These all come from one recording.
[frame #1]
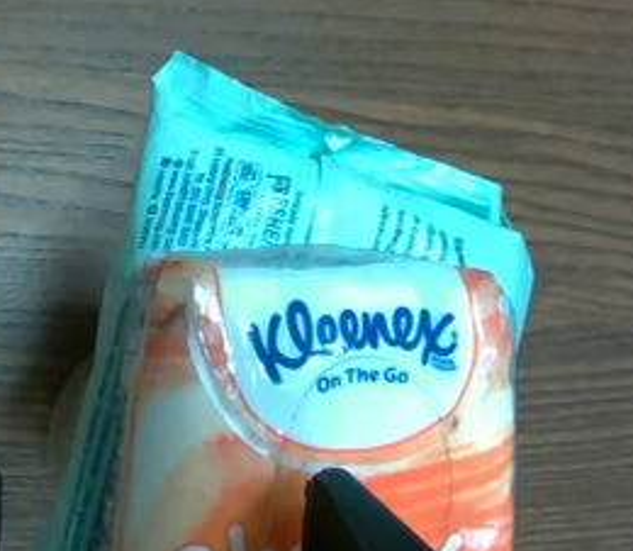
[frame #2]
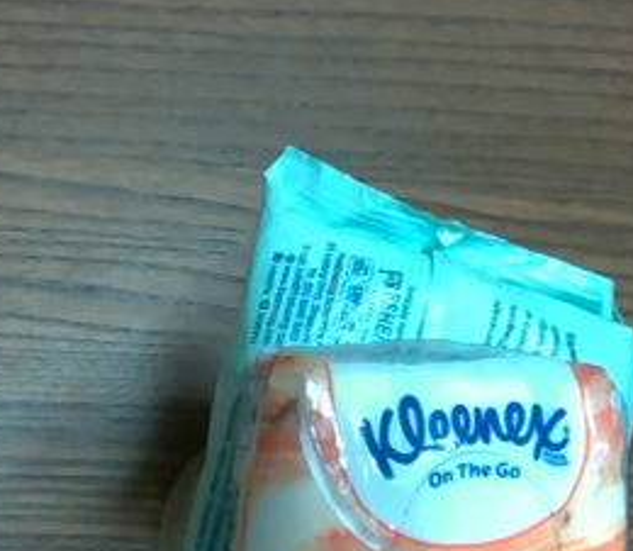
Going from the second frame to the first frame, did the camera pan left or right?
right
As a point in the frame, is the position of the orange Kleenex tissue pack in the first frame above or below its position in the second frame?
above
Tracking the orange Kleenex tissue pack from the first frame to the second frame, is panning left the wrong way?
yes
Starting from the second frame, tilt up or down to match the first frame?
down
